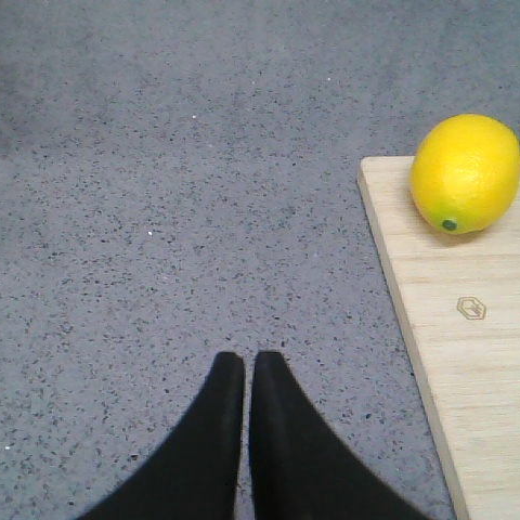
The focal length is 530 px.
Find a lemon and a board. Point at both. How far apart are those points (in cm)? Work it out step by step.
Lemon: pixel (467, 163), depth ≈ 31.9 cm
Board: pixel (495, 302), depth ≈ 32.5 cm
Offset in the image plane ≈ 8.6 cm
Depth offset = 32.5 - 31.9 = 0.6 cm
Distance = √(offset in the image plane² + depth offset²) = √(8.6² + 0.6²) = 8.6 cm
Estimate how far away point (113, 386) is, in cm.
29.8
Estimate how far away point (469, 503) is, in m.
0.252
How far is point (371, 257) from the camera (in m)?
0.366
